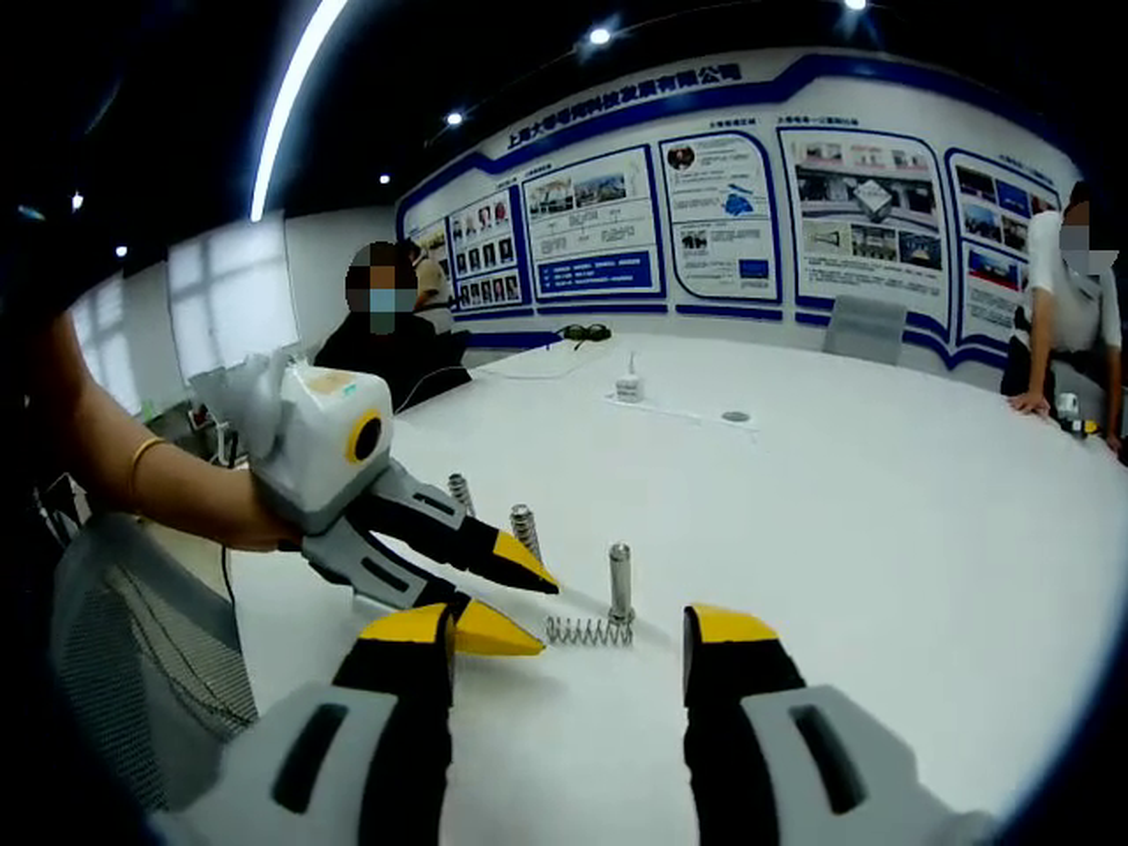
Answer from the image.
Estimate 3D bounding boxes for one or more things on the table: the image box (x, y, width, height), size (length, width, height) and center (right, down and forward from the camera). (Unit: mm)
1. silver metal pin: [608, 543, 26, 83], [14, 8, 58], [32, 95, 197] mm

